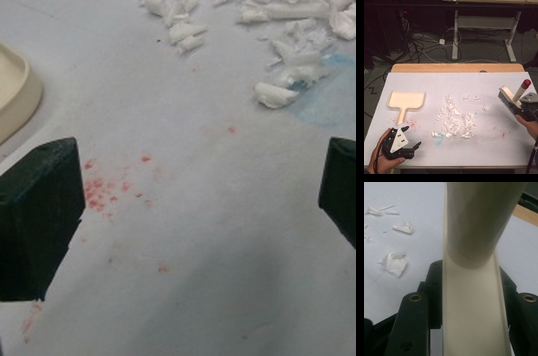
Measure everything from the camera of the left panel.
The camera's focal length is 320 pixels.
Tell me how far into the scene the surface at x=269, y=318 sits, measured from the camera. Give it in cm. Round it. ~11 cm
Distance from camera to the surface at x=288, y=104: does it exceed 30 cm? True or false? false
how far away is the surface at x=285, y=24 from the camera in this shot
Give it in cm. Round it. ~19 cm
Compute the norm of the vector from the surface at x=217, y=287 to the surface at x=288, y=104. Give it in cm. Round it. ~9 cm
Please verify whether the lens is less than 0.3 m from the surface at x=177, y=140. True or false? true
